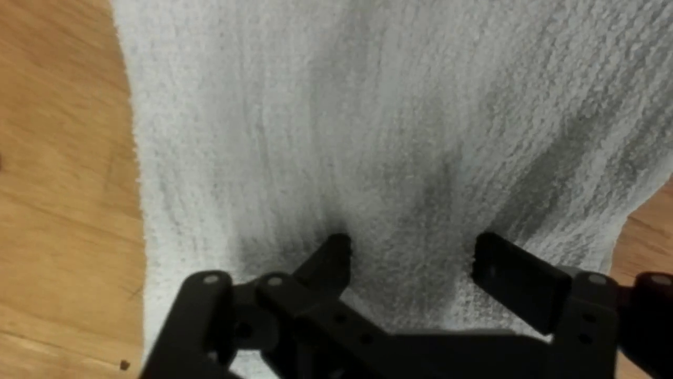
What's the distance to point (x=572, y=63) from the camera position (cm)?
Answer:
12.9 cm
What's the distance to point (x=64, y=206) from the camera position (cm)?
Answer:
15.4 cm
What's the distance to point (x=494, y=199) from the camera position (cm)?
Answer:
14.6 cm
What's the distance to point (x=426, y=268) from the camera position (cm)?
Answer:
15.3 cm
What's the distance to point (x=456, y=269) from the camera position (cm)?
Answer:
15.5 cm
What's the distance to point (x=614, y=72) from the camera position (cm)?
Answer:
12.8 cm
